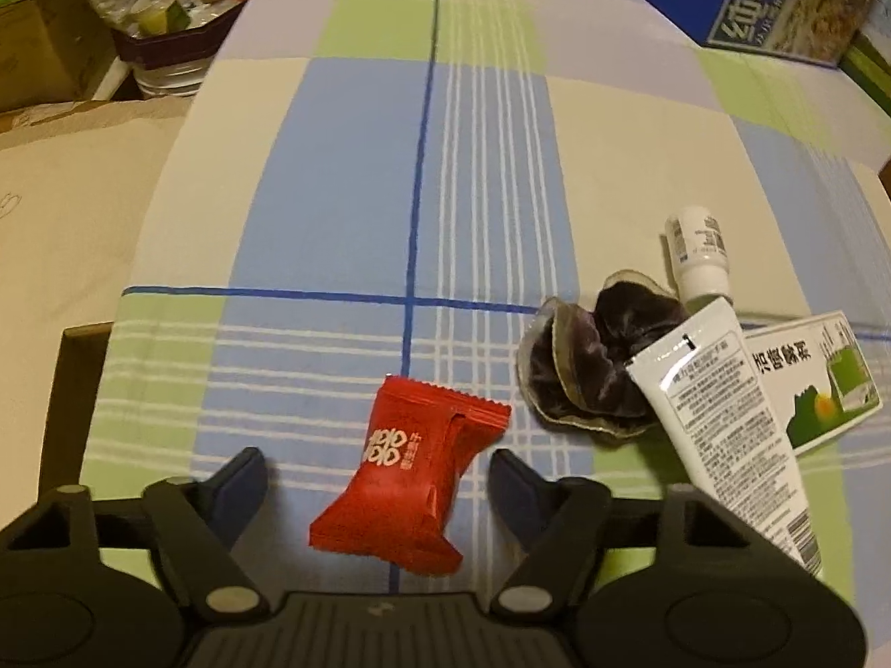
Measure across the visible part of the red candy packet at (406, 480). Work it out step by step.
True size ~ 5.7 cm
Edge pixels: (380, 559), (439, 386)
Apparent size = sqrt((439 - 380)**2 + (559 - 386)**2) = 183 px
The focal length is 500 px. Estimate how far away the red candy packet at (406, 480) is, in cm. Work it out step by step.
Distance = focal length * true size / apparent size = 500 * 5.7 / 183 = 15.6 cm
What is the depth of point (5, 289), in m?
0.54
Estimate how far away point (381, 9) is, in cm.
30.8
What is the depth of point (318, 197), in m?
0.22
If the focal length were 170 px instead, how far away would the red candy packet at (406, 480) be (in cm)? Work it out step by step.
Distance = focal length * true size / apparent size = 170 * 5.7 / 183 = 5.3 cm
